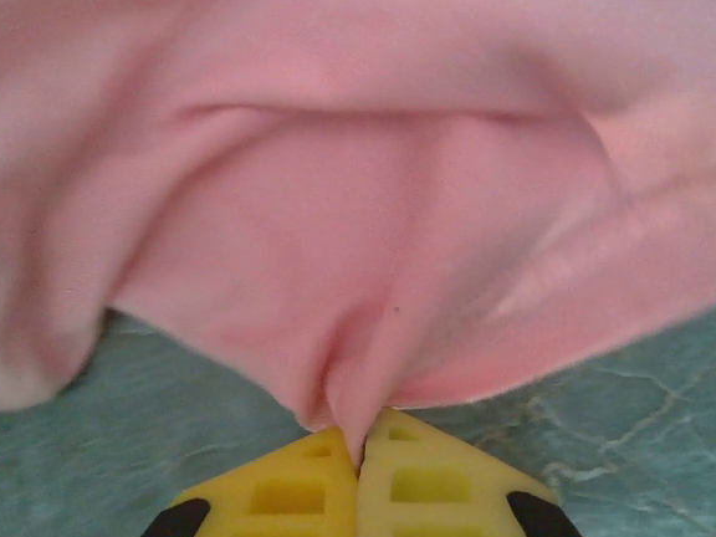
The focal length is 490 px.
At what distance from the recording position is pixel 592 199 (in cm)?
9.9

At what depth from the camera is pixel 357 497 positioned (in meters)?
0.066

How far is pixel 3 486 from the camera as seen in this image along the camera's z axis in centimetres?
12.3

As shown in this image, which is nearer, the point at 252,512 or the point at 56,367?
the point at 252,512

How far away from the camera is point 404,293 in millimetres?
100

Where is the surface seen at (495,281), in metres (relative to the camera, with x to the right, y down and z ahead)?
(0.028, 0.003, 0.101)

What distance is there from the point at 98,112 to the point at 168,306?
4.5 cm

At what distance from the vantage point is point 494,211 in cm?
9.7

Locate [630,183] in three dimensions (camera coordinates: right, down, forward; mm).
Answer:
(55, -17, 98)

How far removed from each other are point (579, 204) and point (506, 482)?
5.8cm

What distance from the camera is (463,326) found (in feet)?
0.339

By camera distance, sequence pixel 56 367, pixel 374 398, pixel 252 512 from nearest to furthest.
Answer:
pixel 252 512 < pixel 374 398 < pixel 56 367

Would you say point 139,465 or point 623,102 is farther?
point 139,465

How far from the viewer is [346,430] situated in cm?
8.5

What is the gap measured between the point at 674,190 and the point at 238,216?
91 millimetres

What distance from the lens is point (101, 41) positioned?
100mm

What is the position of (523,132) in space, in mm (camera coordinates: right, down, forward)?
(34, -28, 99)

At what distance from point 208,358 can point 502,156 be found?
80mm

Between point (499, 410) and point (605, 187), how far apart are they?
0.170ft

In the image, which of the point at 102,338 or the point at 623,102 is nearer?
the point at 623,102

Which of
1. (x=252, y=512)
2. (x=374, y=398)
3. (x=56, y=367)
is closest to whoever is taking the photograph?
(x=252, y=512)

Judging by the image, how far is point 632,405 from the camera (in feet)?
0.339
